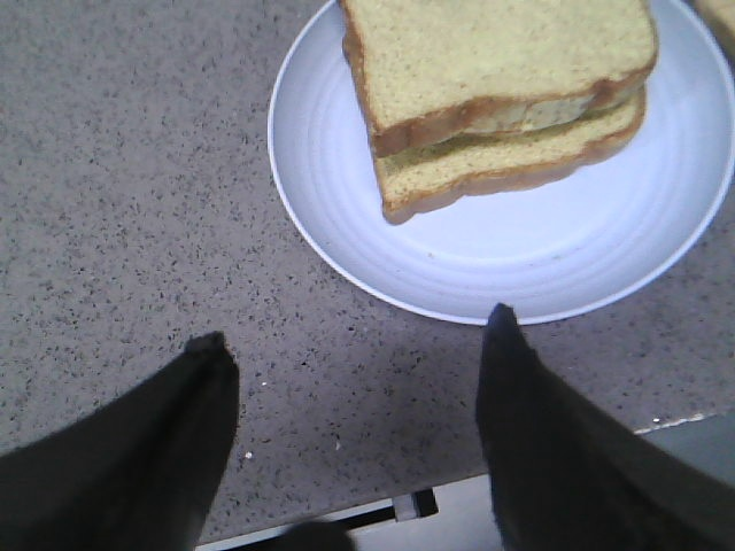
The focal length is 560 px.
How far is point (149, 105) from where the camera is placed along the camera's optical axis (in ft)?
1.158

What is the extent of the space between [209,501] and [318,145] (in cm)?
23.9

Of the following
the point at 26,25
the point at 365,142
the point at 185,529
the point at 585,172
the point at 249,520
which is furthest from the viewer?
the point at 26,25

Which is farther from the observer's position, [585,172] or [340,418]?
[585,172]

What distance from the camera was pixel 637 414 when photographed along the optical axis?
246mm

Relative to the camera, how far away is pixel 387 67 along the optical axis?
0.836 feet

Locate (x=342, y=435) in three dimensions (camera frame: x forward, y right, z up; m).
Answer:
(0.262, -0.012, -0.086)

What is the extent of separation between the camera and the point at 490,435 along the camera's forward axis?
0.109 m

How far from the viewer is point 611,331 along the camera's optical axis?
26.2 centimetres

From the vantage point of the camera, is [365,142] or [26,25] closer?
[365,142]

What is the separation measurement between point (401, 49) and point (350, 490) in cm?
20.1

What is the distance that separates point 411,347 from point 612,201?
12.3cm

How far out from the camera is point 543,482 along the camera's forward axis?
87mm

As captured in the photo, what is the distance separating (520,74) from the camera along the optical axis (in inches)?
9.74

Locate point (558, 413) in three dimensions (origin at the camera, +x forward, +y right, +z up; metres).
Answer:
(0.085, 0.029, -0.025)

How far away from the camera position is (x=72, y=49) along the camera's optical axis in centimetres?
38.2

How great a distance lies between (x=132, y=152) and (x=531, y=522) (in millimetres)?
319

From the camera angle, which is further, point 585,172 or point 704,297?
point 585,172

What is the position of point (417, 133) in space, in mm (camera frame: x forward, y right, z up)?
(245, 21, 51)

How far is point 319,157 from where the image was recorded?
12.29 inches

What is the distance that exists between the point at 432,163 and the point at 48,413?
0.762ft

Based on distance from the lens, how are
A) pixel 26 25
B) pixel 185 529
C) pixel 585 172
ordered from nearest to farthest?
pixel 185 529, pixel 585 172, pixel 26 25
